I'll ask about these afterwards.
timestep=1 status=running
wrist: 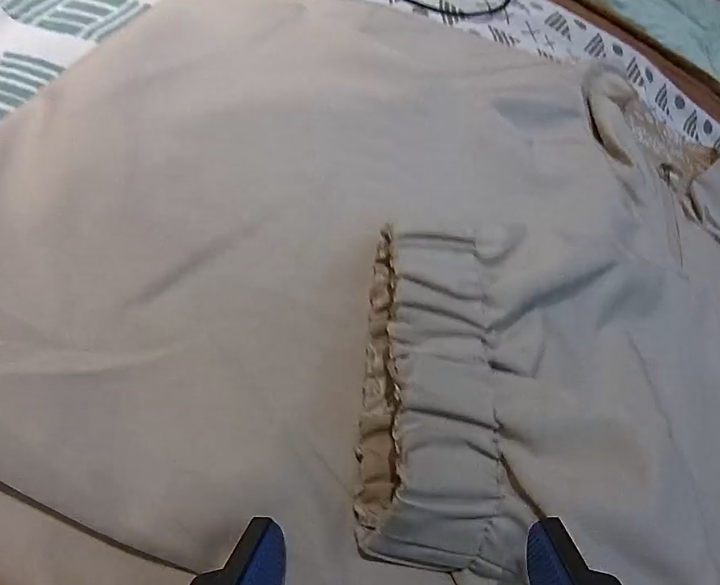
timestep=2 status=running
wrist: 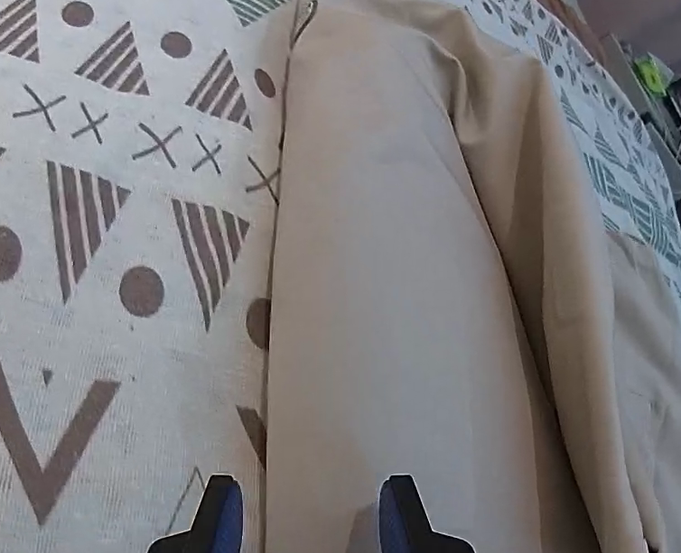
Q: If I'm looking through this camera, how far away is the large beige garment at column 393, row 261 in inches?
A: 7.4
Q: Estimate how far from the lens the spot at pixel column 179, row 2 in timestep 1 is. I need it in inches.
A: 9.1
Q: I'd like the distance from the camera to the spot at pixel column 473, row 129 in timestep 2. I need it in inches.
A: 9.2
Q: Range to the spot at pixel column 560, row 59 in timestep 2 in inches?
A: 25.9
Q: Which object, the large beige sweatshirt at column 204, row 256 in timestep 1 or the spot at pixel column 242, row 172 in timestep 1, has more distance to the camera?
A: spot at pixel column 242, row 172 in timestep 1
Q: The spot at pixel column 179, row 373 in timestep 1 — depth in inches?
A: 5.0
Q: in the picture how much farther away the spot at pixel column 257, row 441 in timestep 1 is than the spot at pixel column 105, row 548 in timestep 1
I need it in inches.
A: 1.1
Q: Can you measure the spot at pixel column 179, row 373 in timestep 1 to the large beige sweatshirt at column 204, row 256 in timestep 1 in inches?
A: 1.6
